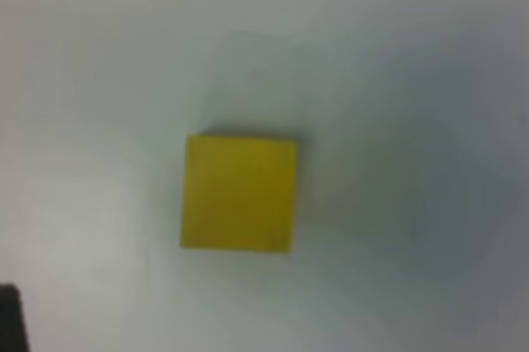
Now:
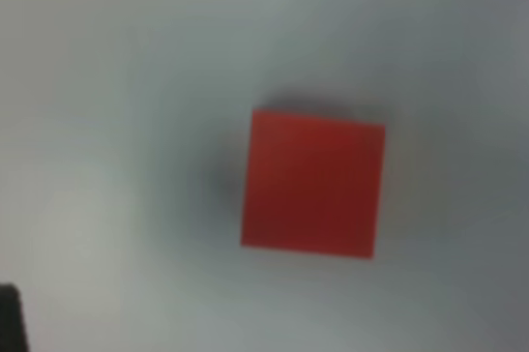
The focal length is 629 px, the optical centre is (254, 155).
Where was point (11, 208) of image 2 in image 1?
out of view
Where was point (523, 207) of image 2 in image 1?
out of view
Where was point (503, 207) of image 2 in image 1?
out of view
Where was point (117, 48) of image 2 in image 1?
out of view
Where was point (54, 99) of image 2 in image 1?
out of view
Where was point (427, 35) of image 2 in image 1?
out of view
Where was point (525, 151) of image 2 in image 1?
out of view
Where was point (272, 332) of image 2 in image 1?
out of view
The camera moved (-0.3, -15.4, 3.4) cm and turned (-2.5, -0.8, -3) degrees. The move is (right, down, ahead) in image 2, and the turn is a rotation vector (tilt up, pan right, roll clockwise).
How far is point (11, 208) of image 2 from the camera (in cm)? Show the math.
Same point in image 1: out of view, so can't triangulate
Depth ≈ 21.7 cm
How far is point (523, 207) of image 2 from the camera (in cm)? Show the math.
Same point in image 1: out of view, so can't triangulate
Depth ≈ 21.8 cm
